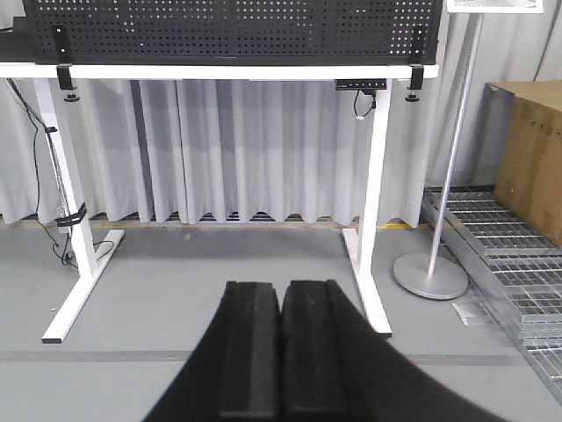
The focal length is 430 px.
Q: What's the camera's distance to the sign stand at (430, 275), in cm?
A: 166.9
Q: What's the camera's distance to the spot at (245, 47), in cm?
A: 107.0
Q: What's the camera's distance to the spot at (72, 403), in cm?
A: 117.5
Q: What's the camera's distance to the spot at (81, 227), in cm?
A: 156.1
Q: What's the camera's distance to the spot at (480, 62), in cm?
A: 191.5
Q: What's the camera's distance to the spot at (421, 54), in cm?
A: 110.8
